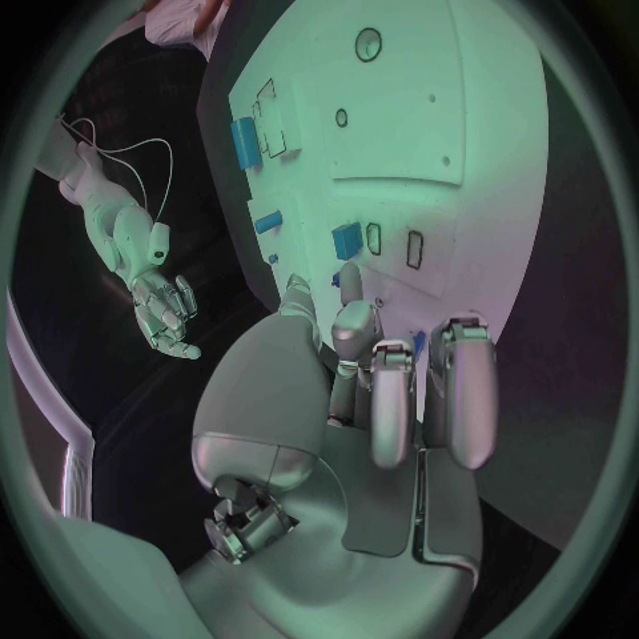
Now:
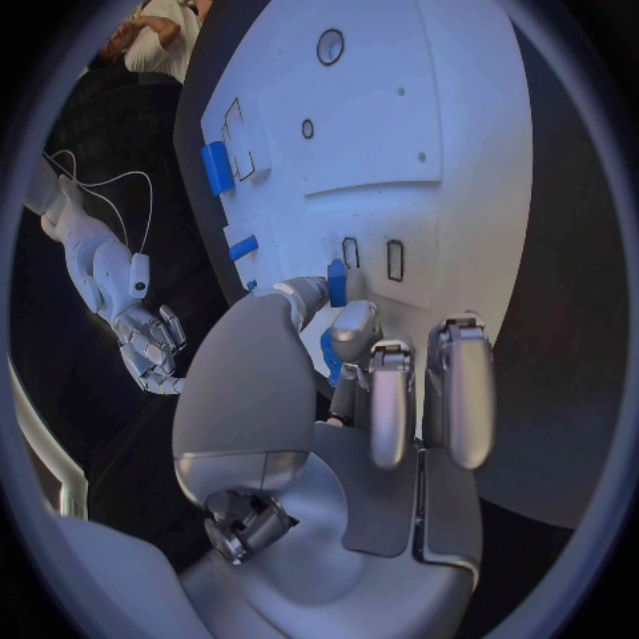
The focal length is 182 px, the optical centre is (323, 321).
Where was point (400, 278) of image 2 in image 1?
[417, 266]
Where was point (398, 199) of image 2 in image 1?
[422, 194]
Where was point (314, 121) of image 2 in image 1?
[349, 112]
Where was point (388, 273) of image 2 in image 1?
[407, 260]
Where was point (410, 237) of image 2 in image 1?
[430, 230]
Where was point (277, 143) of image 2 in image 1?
[309, 126]
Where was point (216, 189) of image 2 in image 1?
[243, 164]
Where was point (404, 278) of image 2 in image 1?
[421, 267]
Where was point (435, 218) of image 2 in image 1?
[454, 217]
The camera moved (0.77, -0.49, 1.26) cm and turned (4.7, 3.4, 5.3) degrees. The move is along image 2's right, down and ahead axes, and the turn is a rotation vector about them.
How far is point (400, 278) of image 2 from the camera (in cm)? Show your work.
Match in image 1: (417, 266)
Lens distortion: too large to triangulate
Depth by eye: about 12.0 cm
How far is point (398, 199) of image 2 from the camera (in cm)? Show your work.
Match in image 1: (422, 194)
Lens distortion: too large to triangulate
Depth by eye: about 9.9 cm
